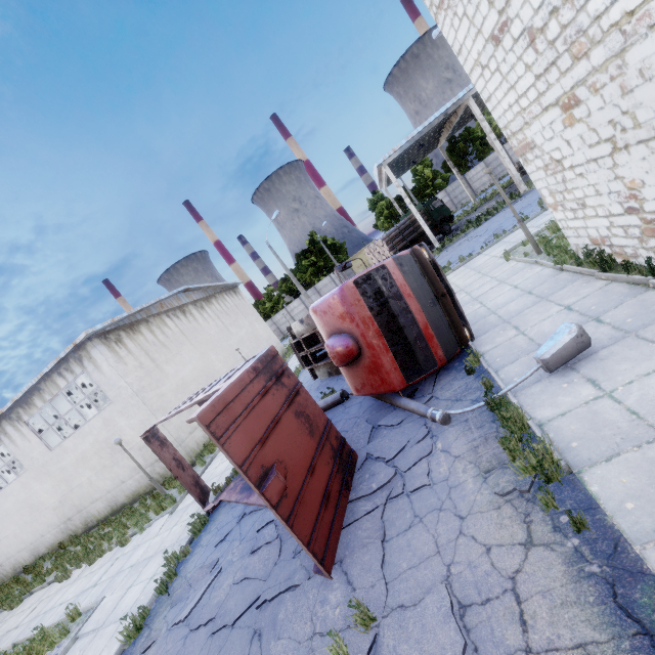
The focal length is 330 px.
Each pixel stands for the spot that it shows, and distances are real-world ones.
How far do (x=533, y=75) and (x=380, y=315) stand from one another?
19.1 ft

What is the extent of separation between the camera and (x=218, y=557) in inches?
291

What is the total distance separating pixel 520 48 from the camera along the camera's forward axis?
19.4 ft

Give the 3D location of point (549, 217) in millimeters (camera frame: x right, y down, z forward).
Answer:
(9440, -4687, 13953)

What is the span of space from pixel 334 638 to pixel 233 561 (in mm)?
3664

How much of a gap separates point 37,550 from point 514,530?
92.9ft

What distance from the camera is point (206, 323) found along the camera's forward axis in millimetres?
23484

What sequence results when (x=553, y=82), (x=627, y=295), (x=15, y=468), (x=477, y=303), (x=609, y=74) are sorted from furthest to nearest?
(x=15, y=468)
(x=477, y=303)
(x=627, y=295)
(x=553, y=82)
(x=609, y=74)

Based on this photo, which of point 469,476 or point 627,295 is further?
point 627,295

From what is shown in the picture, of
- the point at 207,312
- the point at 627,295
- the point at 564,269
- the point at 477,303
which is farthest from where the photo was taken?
the point at 207,312

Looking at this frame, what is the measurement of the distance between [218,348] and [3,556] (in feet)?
61.2

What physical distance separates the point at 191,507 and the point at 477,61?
15.2 meters

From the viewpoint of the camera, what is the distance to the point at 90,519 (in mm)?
18625

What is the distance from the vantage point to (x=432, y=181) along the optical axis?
166ft

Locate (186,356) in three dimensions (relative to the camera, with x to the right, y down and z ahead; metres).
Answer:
(-8.59, 1.78, 20.00)

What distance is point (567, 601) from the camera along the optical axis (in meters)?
2.93

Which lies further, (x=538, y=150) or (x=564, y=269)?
(x=564, y=269)

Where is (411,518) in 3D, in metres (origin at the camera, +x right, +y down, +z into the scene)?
(1.25, 2.83, 4.85)

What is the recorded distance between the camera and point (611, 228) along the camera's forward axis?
22.1ft

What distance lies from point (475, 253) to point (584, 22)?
43.8ft

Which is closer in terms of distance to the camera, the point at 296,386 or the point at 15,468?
the point at 296,386

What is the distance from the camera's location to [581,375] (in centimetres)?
514

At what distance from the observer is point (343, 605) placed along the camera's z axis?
14.1 feet
